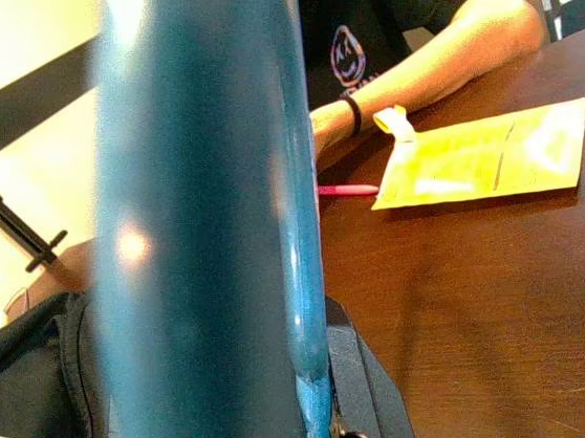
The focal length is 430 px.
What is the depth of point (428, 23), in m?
0.522
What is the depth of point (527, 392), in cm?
18.8
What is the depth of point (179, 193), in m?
0.067
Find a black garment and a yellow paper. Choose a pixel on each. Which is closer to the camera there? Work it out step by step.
Black garment: at (352, 37), depth: about 60.0 cm
Yellow paper: at (527, 151), depth: about 30.2 cm
Comparison: 30.2 < 60.0
Closer to the camera: yellow paper
